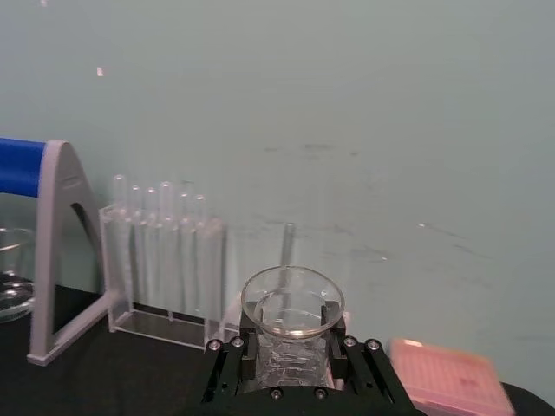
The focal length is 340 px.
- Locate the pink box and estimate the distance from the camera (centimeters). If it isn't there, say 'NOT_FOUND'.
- (447, 386), 37 cm
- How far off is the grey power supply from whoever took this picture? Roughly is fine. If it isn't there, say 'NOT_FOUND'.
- NOT_FOUND
